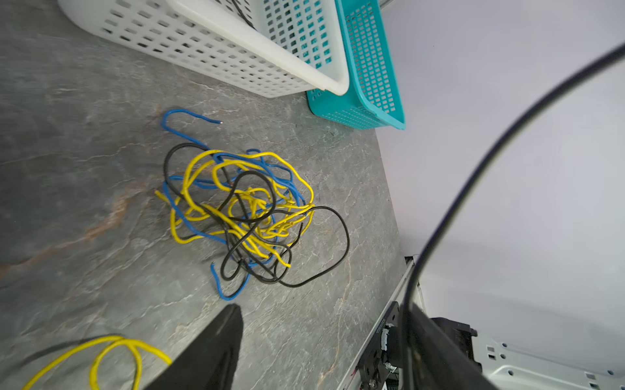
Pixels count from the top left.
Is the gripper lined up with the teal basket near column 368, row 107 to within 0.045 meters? no
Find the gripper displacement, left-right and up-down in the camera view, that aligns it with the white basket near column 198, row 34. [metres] left by 0.082 and up by 0.111
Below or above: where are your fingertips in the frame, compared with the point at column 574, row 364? above
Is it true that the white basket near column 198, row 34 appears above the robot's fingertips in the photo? yes
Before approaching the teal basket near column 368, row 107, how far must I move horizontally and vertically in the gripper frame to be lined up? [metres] right by 0.077 and up by 0.048
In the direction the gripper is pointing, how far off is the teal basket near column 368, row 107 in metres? 0.266
